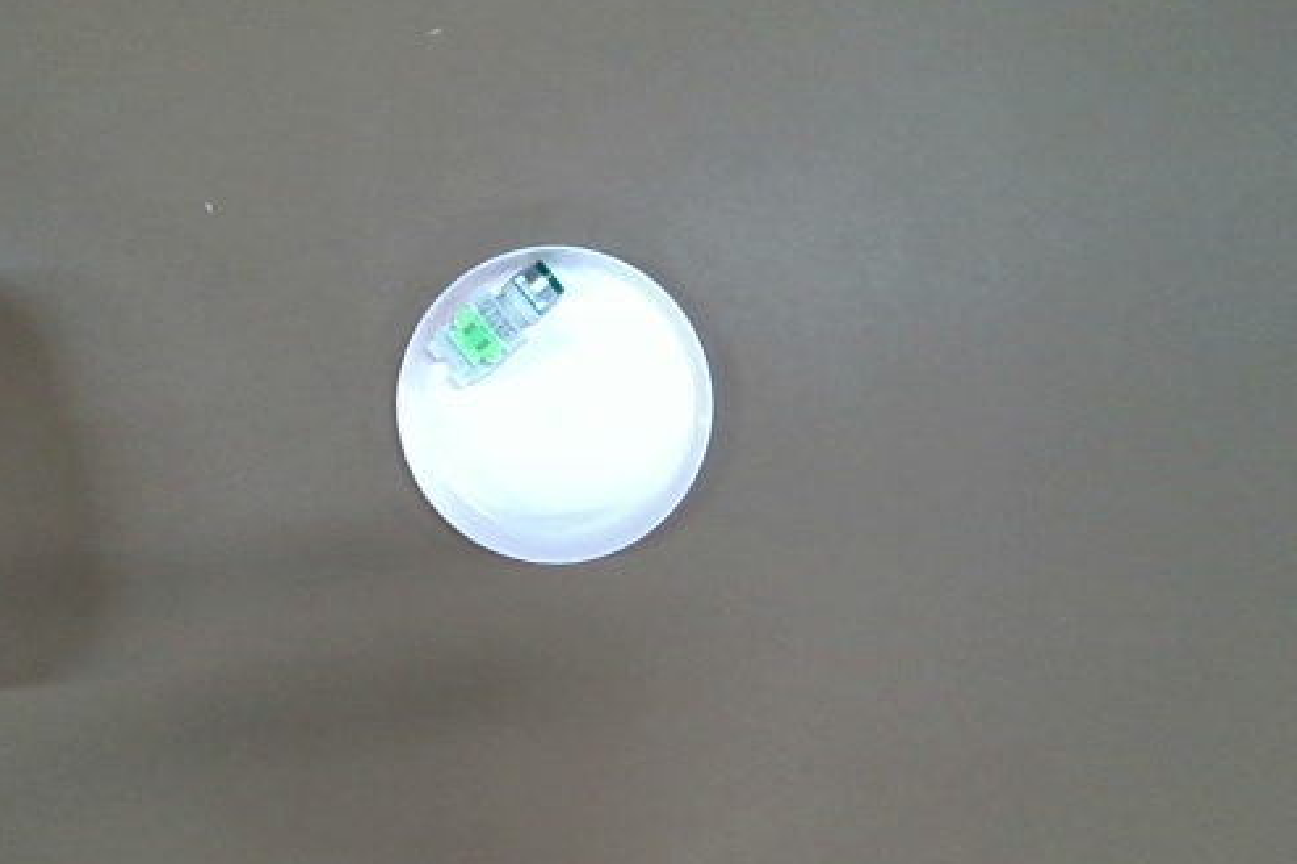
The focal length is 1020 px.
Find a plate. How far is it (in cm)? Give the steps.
Location: (552, 460)
Edge pixels: (553, 248), (553, 563)
Size in pixels = 563 − 248 = 315 px
Actual size ≈ 18.4 cm
Distance = focal length × actual size / size in pixels = 1020 × 18.4 / 315 = 59.6 cm
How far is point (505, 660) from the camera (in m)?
0.640
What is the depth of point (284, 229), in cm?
60.3
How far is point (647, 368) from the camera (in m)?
0.603
